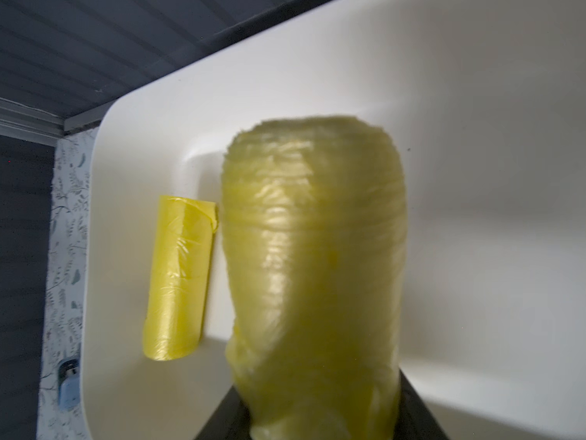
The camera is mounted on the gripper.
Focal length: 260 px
Q: Give me the depth of the yellow roll at (188, 218).
A: Looks like 210 millimeters.
Q: Longest visible extent of the yellow roll at (188, 218)?
A: 124 millimeters or so.
